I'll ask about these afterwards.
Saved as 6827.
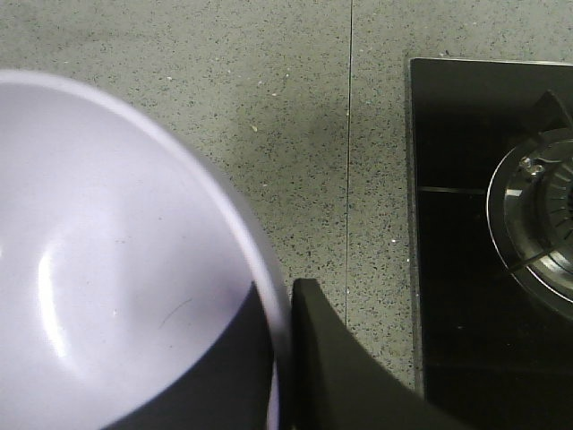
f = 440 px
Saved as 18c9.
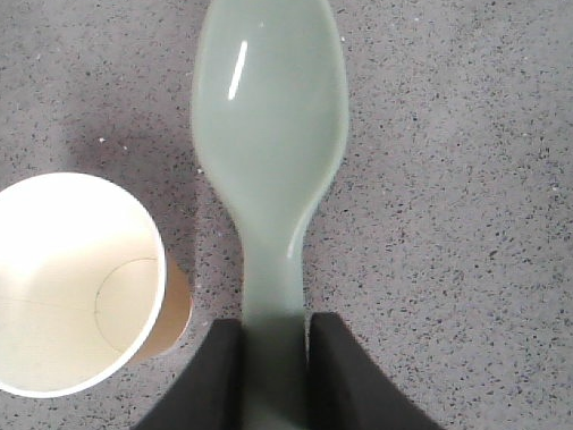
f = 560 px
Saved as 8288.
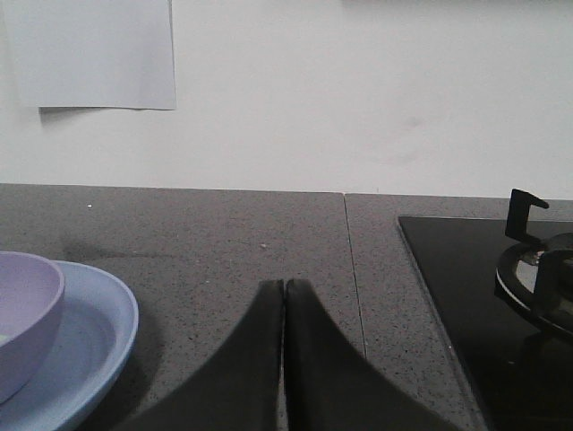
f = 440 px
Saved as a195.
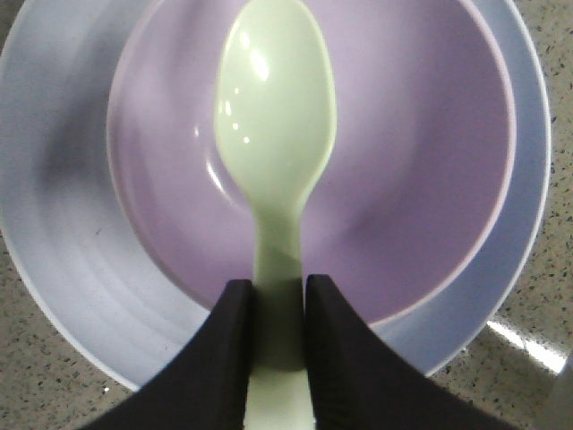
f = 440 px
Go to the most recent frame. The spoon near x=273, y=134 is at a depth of 14 centimetres.
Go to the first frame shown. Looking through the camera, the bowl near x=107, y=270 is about 15 centimetres away.
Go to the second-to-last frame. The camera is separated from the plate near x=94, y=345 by 29 centimetres.
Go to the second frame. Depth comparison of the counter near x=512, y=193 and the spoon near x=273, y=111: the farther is the counter.
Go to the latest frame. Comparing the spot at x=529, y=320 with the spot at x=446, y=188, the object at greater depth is the spot at x=529, y=320.
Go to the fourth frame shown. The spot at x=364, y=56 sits 19 centimetres from the camera.
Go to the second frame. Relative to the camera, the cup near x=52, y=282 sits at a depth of 29 centimetres.
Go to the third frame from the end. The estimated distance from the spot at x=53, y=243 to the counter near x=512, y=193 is 27 centimetres.
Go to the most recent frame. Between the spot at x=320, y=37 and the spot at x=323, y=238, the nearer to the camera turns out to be the spot at x=320, y=37.
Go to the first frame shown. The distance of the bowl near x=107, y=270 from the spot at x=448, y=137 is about 34 centimetres.
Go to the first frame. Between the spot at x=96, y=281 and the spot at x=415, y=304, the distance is 27 centimetres.
